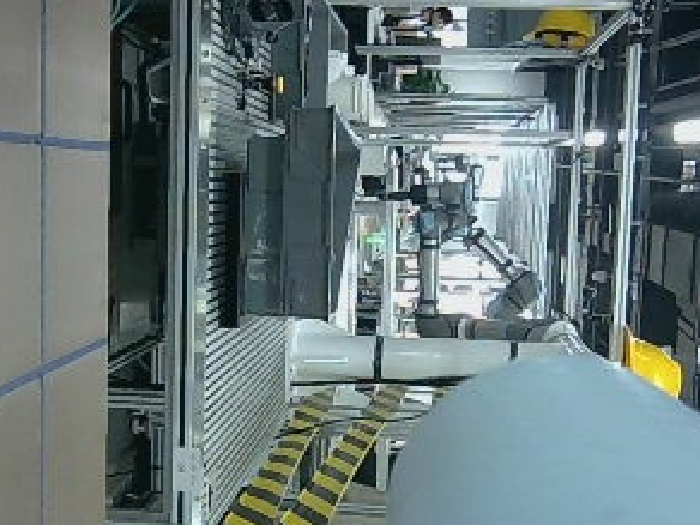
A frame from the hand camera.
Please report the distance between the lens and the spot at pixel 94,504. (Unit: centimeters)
In this image, the depth of the spot at pixel 94,504 is roughly 134.3 centimeters.
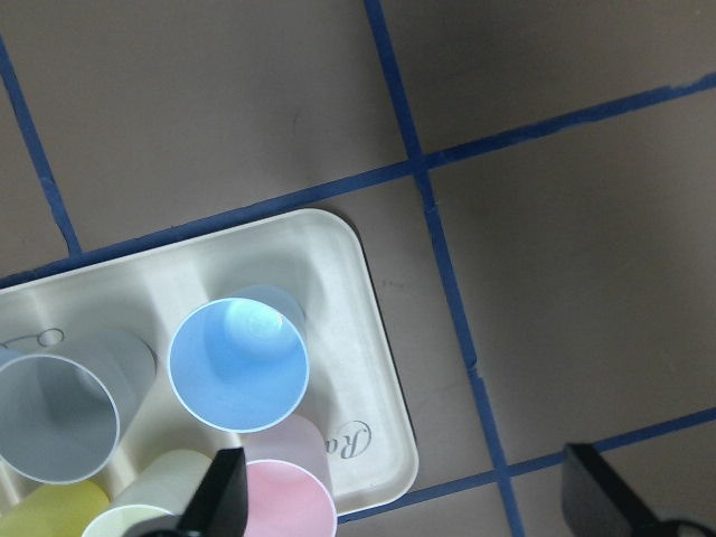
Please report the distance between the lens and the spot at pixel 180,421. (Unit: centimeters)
In this image, the depth of the spot at pixel 180,421 is roughly 37.6 centimeters.
